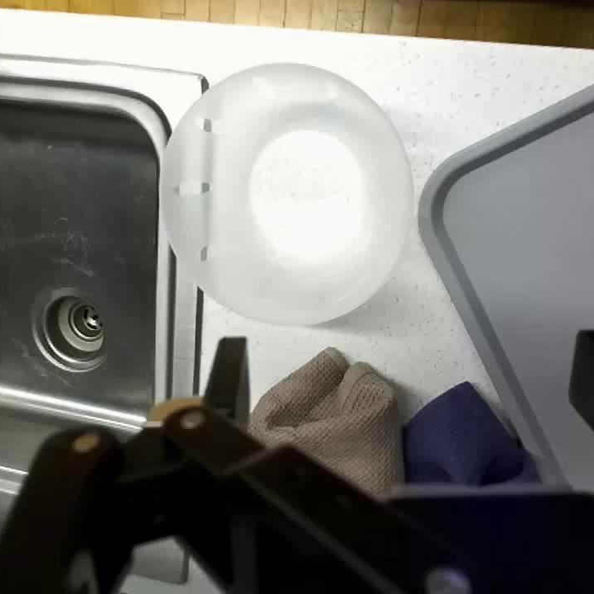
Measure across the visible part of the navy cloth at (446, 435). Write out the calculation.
True span: about 9.8 cm
Edges: (402, 438), (510, 432)
Span in pixels = sqrt((510 - 402)^2 + (438 - 432)^2) = 108 px
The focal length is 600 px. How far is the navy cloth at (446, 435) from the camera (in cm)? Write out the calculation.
Depth = focal length * true span / span in pixels = 600 * 9.8 / 108 = 54.4 cm
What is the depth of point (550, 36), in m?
1.249
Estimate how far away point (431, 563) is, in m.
0.072
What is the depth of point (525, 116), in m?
0.487
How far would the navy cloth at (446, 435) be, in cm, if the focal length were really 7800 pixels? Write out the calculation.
Depth = focal length * true span / span in pixels = 7800 * 9.8 / 108 = 707.8 cm
